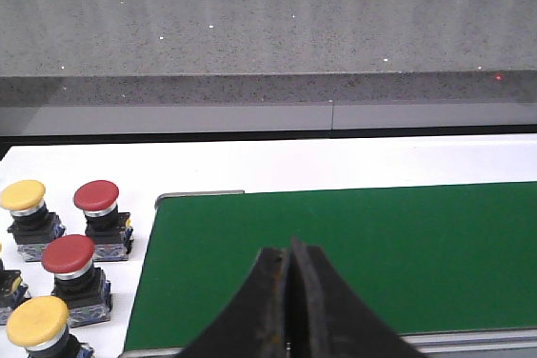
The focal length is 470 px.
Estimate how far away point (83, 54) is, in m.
0.594
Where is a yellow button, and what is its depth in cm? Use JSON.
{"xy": [40, 319], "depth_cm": 31.1}
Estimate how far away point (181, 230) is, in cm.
38.4
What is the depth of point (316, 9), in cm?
72.8
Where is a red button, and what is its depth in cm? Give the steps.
Pixel: (94, 196)
Edges: (74, 195), (117, 195)
Span in pixels = 117 - 74 = 43 px
Real span ≈ 3.6 cm
Depth = focal length · real span / span in pixels = 470 · 3.6 / 43 = 39.3 cm
